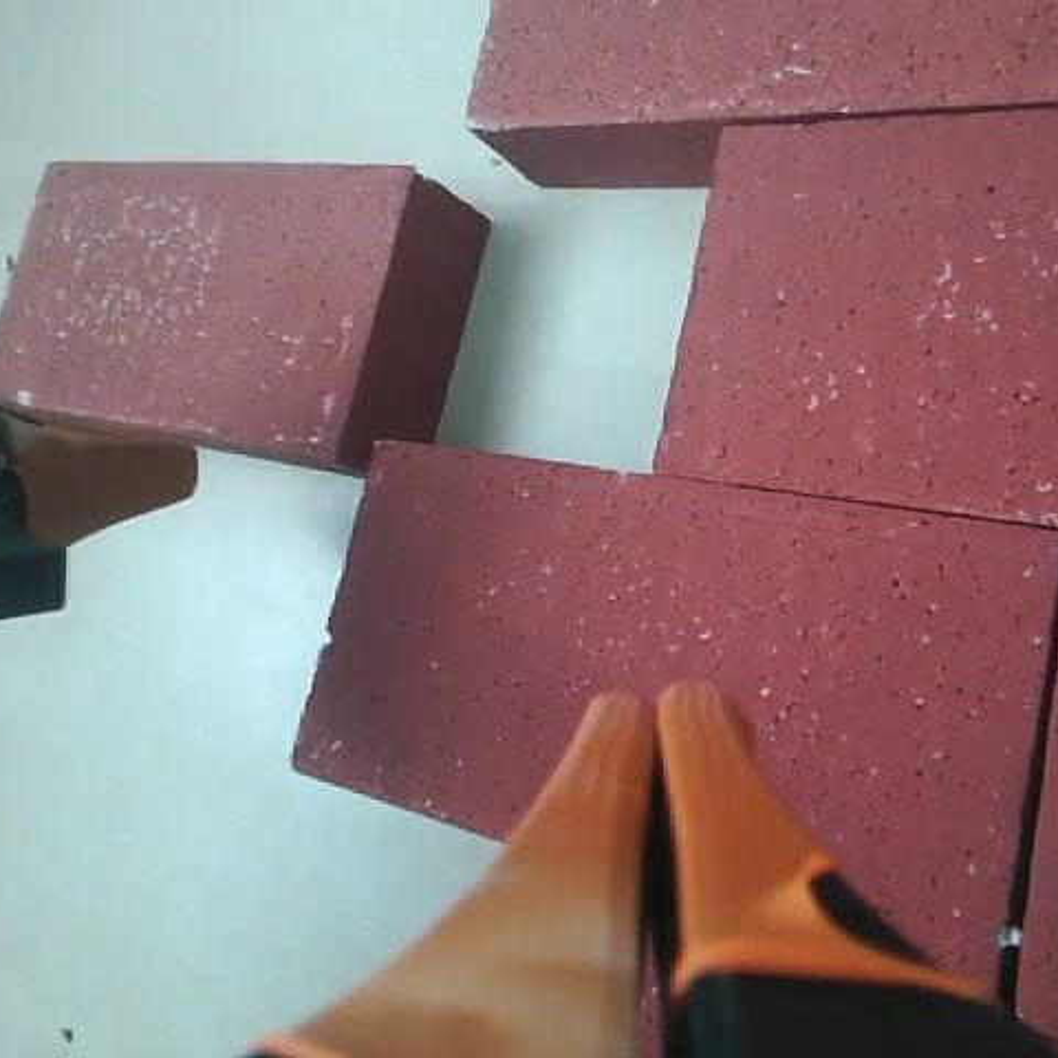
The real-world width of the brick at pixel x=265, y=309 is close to 12.2cm.
